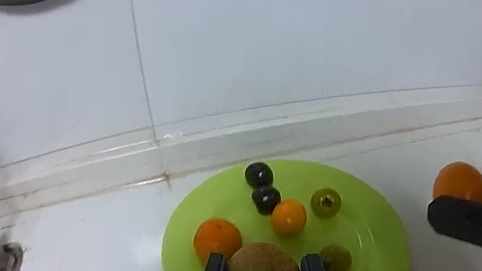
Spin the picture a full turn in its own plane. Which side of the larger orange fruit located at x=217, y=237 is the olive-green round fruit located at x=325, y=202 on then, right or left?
right
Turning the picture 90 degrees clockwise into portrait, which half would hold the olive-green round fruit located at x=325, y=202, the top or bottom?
bottom
